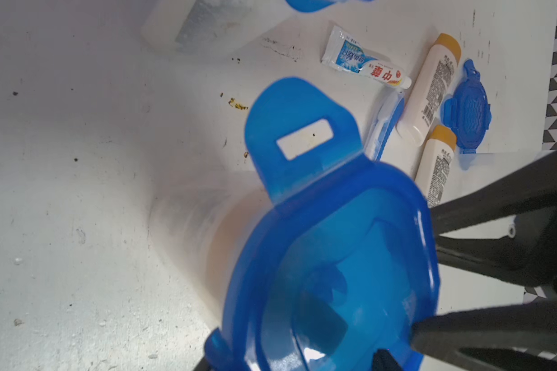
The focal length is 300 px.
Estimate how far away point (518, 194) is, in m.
0.120
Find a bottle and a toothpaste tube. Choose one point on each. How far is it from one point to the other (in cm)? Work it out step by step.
Bottle: pixel (444, 55), depth ≈ 32.6 cm
Toothpaste tube: pixel (344, 57), depth ≈ 26.0 cm
Difference across the image ≈ 12.2 cm
Depth difference = 32.6 - 26.0 = 6.6 cm
Straight-line distance = sqrt(difference across the image^2 + depth difference^2) = sqrt(12.2^2 + 6.6^2) = 13.9 cm
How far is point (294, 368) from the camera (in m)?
0.085
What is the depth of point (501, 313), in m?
0.101
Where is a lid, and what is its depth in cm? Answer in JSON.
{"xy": [465, 117], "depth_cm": 38.4}
